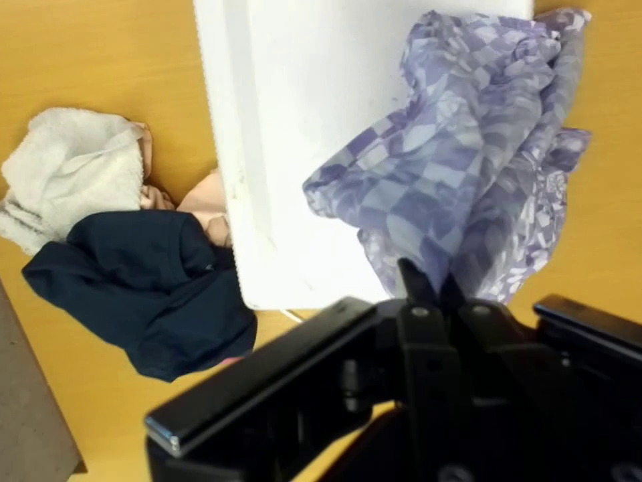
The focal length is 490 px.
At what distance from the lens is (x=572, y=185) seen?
0.596 meters

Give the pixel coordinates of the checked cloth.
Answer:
(443, 161)

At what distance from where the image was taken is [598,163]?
58.3 centimetres

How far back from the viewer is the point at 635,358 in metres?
0.103

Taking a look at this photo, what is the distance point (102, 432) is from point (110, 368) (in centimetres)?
13.5

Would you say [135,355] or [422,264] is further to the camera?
[135,355]

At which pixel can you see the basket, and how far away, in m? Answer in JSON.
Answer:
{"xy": [315, 80], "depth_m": 0.397}

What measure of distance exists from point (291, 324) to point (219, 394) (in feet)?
1.996

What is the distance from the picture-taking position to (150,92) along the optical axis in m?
0.589

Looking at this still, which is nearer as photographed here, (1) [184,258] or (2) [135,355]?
(1) [184,258]

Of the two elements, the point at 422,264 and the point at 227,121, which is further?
the point at 227,121

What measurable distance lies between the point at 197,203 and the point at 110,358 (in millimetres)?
330

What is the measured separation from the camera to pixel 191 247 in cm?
56.2

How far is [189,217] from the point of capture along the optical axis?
0.562m

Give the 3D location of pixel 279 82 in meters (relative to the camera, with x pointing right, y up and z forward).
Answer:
(-0.033, 0.129, 0.400)

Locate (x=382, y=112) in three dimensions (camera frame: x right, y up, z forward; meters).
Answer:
(0.050, 0.105, 0.400)

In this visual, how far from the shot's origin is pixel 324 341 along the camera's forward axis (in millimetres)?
112

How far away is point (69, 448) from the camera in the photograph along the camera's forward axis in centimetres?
82.6

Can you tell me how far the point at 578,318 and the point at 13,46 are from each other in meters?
0.666
